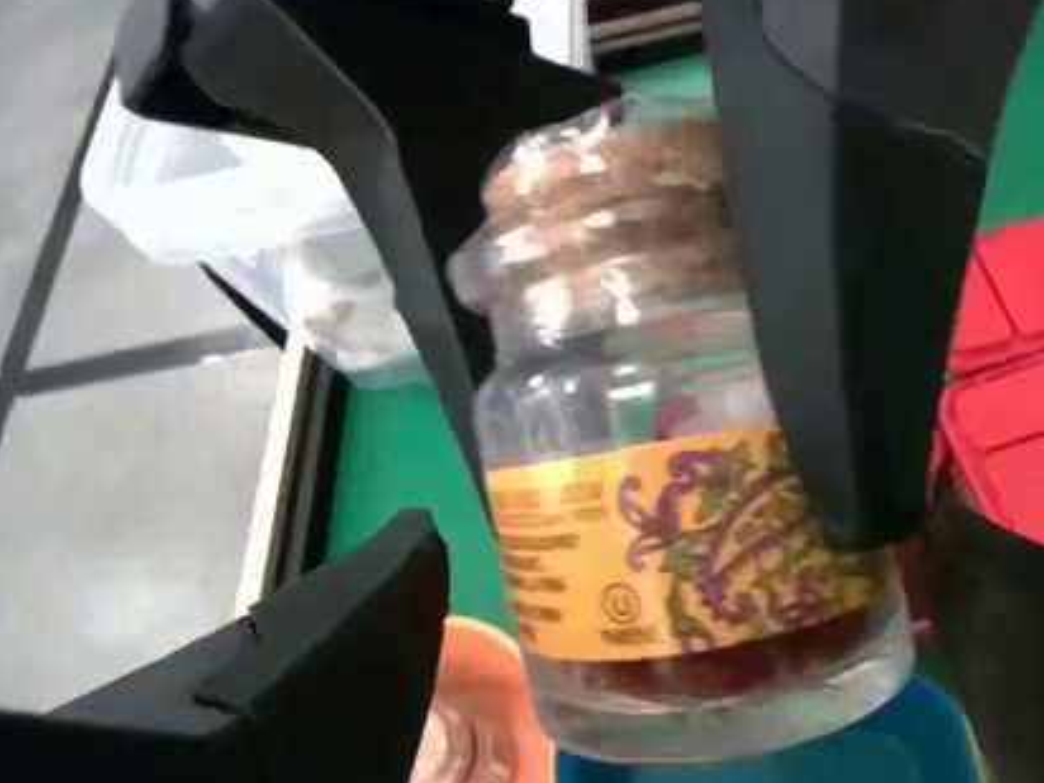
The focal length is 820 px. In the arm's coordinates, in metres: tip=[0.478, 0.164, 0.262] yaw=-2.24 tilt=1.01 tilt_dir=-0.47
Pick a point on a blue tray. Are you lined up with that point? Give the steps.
Blue tray: pixel (880, 781)
Spot straight below the gripper: (684, 554)
Error right in the image ≈ 0.018 m
Error up in the image ≈ 0.018 m, after correcting for the viewing angle (in raw pixels, the point is below the landing spot)
Image right, in the arm's axes = (cos(yaw), sin(yaw)) = (cos(-2.24), sin(-2.24)) = (-0.620, -0.784)
Image up, in the arm's axes = (-sin(yaw), cos(yaw)) = (0.784, -0.620)
Move = error right × image right + error up × image up = 0.018 × (-0.620, -0.784) + 0.018 × (0.784, -0.620) = (0.003, -0.025) m
New position = tip + move = (0.478, 0.164) + (0.003, -0.025) = (0.481, 0.139) m
Length of the move = √(0.003² + (-0.025)²) = 0.025 m
Lined up (within 0.02 m)? 0.025 ≥ 0.02, so no
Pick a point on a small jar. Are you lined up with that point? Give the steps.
Small jar: pixel (715, 632)
Spot straight below the gripper: (684, 554)
Error right in the image ≈ 0.006 m
Error up in the image ≈ -0.017 m
Image right, in the arm's axes = (cos(yaw), sin(yaw)) = (cos(-2.24), sin(-2.24)) = (-0.620, -0.784)
Image up, in the arm's axes = (-sin(yaw), cos(yaw)) = (0.784, -0.620)
Move = error right × image right + error up × image up = 0.006 × (-0.620, -0.784) + (-0.017) × (0.784, -0.620) = (-0.017, 0.006) m
New position = tip + move = (0.478, 0.164) + (-0.017, 0.006) = (0.461, 0.170) m
Length of the move = √((-0.017)² + 0.006²) = 0.018 m
Lined up (within 0.02 m)? 0.018 < 0.02, so yes
